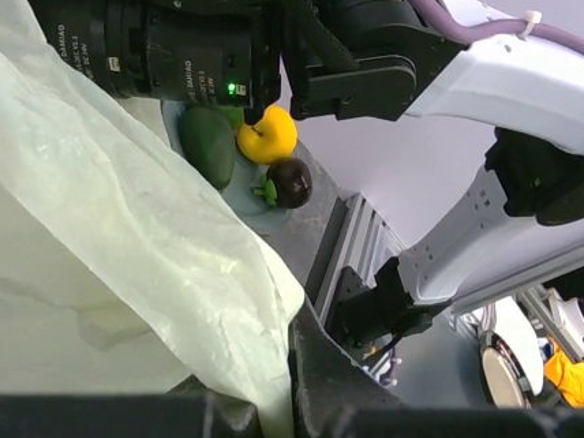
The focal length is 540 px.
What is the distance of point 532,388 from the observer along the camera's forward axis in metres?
1.073

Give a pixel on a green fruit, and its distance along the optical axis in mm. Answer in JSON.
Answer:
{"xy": [209, 145], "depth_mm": 592}

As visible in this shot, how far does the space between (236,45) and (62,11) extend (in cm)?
7.8

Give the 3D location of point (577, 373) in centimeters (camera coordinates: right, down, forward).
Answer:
(108.5, 58.7, 200.5)

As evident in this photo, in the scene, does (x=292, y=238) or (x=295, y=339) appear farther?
(x=292, y=238)

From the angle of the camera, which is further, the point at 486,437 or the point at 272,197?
the point at 272,197

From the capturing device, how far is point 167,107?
62.1 cm

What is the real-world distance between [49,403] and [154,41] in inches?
8.91

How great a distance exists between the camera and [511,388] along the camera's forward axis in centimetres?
100.3

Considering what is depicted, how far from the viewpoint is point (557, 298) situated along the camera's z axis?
5.035 ft

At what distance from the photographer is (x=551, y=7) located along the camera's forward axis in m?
0.704

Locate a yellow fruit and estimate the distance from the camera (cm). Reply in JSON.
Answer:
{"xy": [268, 133], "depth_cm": 68.3}

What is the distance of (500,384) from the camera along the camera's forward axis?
3.203 feet

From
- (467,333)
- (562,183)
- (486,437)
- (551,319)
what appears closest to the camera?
(486,437)

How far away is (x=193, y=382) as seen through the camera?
0.089 meters

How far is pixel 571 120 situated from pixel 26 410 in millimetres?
384

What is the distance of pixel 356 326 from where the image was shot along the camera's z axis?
0.689 m

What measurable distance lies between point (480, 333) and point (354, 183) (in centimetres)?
40.4

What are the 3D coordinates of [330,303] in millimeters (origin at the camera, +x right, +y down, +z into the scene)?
(52, 114, 718)
